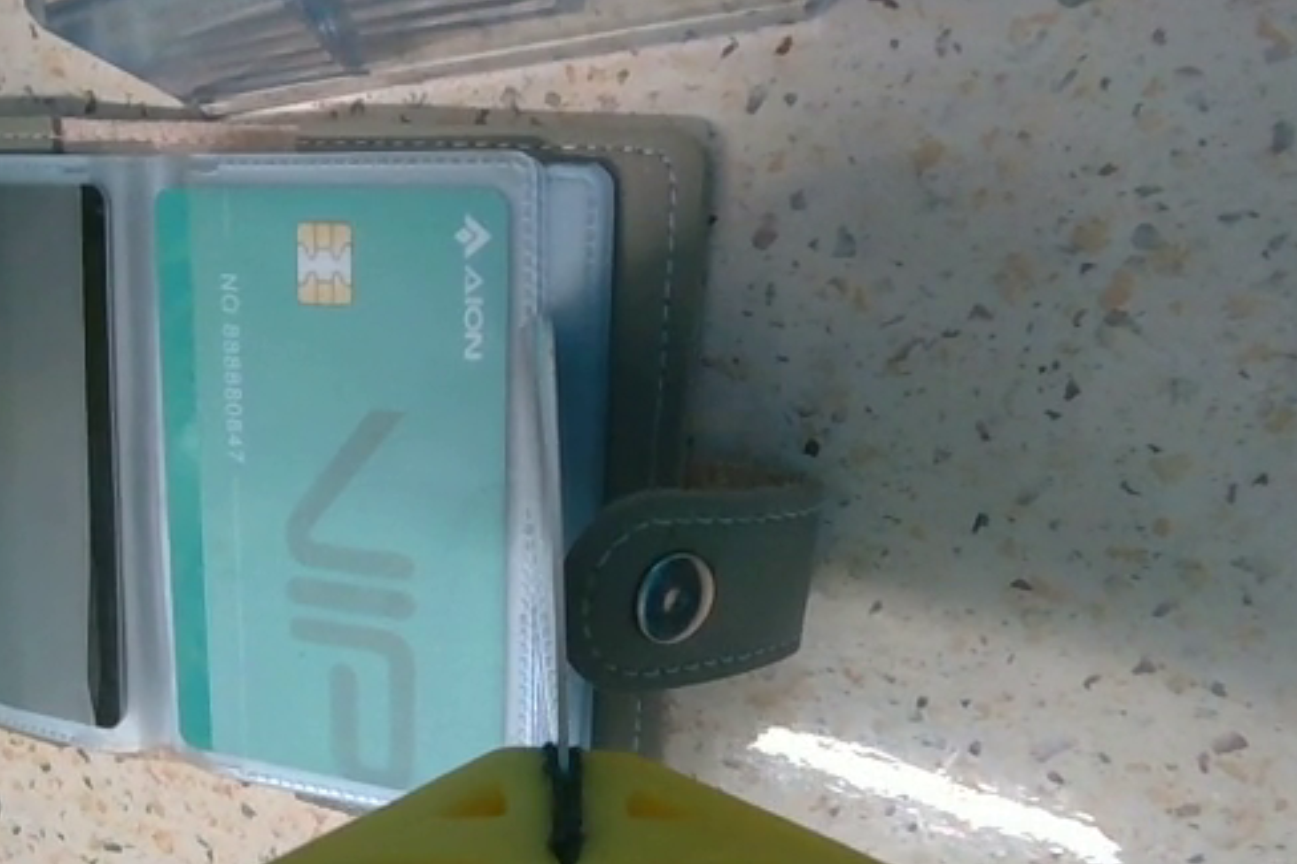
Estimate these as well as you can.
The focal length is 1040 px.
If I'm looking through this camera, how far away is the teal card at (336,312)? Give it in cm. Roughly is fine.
Roughly 14 cm.
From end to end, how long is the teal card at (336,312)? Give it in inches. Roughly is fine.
It's 3 in long.
